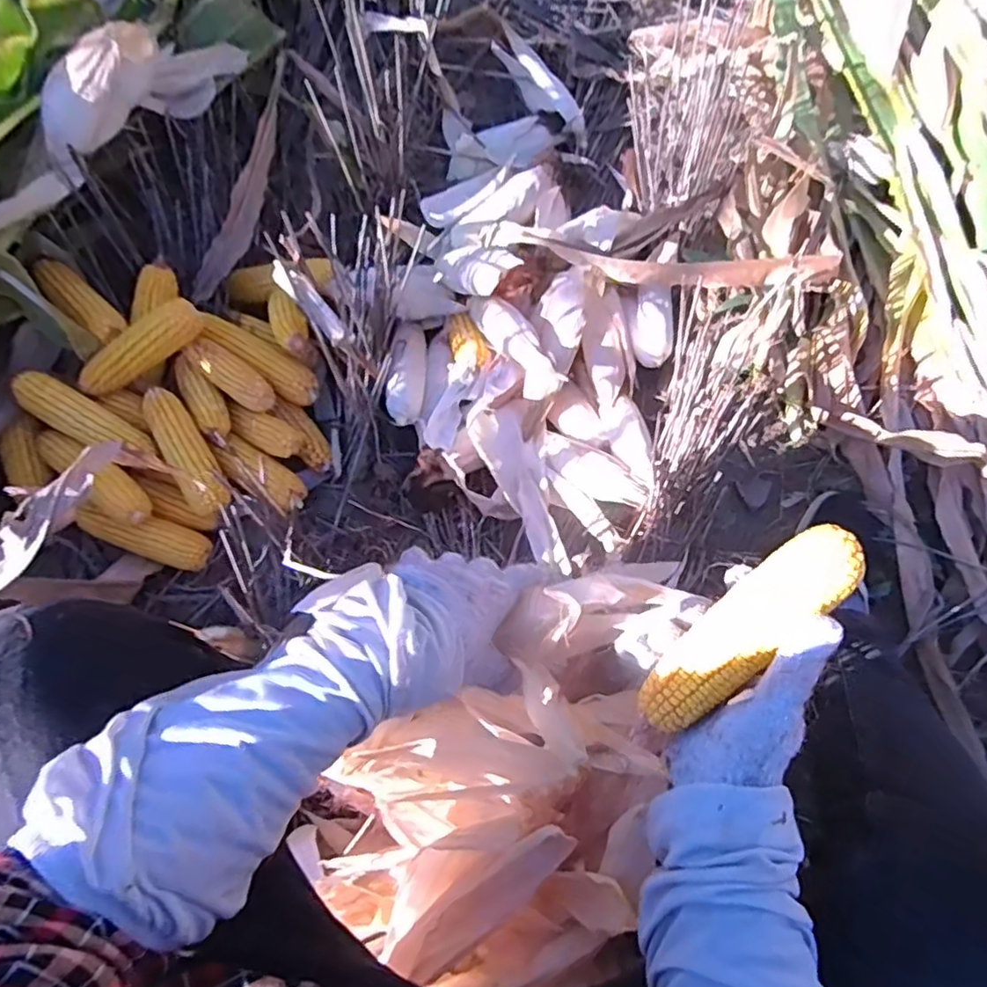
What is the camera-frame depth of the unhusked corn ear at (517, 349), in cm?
87.6
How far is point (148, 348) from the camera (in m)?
0.761
